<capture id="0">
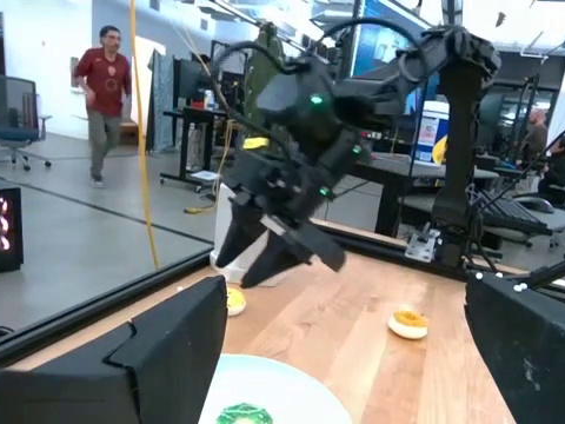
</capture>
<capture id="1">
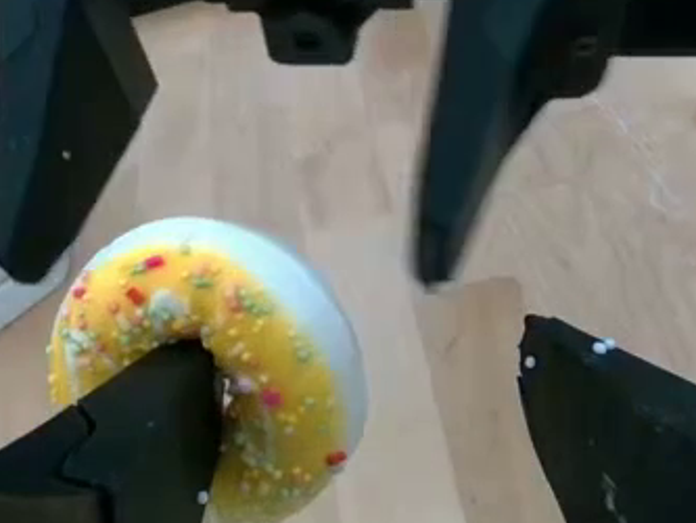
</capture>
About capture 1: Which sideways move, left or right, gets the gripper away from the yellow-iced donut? right
